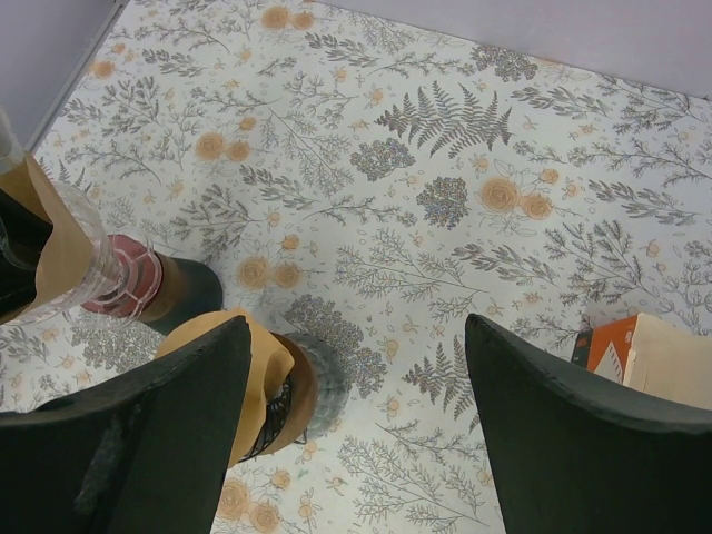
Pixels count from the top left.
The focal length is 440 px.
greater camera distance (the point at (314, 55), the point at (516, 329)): the point at (314, 55)
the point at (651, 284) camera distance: 430 millimeters
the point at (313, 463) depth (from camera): 439 millimeters
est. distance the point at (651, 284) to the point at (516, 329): 140 millimeters
